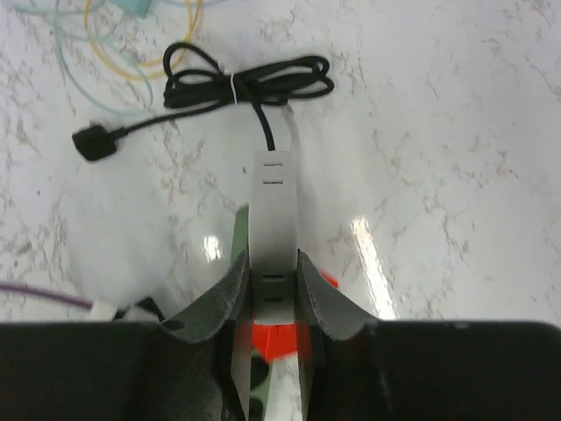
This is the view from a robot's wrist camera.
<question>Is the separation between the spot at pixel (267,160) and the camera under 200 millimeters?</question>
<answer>yep</answer>
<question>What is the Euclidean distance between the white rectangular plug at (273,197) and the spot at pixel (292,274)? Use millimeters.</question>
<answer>28 millimeters</answer>
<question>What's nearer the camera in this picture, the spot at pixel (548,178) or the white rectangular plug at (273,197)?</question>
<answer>the white rectangular plug at (273,197)</answer>
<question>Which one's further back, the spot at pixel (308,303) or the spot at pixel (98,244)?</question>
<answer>the spot at pixel (98,244)</answer>
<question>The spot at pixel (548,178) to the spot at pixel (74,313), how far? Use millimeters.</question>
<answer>531 millimeters</answer>
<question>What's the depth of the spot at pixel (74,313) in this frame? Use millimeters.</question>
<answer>402 millimeters</answer>
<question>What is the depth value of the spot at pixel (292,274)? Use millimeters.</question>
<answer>114 millimeters</answer>
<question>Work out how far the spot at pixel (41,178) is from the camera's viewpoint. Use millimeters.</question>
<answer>399 millimeters</answer>
